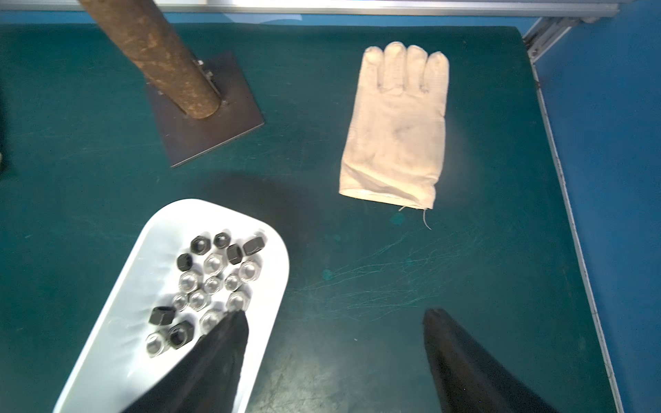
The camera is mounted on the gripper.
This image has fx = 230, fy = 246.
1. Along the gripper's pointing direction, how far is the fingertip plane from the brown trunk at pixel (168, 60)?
Approx. 220 millimeters
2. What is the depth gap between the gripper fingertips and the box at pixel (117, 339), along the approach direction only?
Approx. 98 millimeters
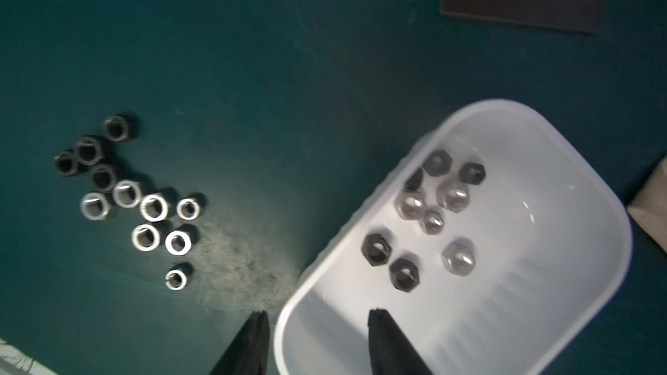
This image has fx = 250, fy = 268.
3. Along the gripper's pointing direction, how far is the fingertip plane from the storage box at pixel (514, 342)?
Approx. 70 millimeters
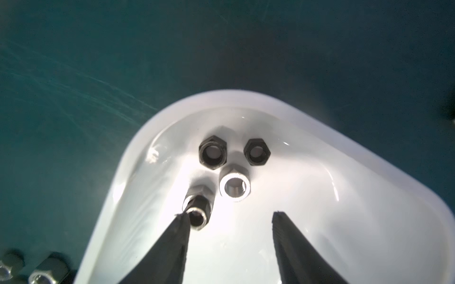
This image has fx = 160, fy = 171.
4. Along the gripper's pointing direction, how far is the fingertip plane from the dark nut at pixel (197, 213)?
Approx. 16 millimeters
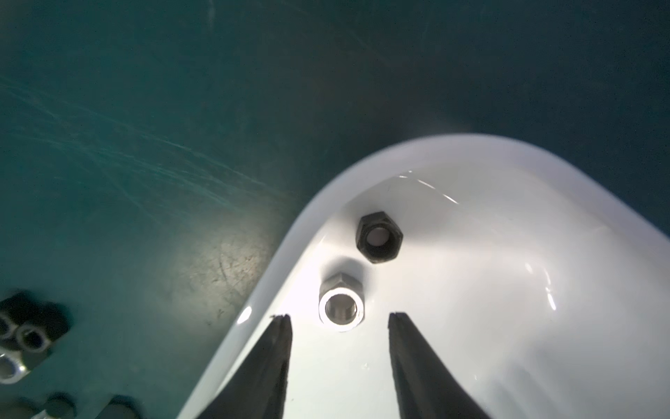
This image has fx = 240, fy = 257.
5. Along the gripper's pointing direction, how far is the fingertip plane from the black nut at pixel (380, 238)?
Approx. 36 millimeters
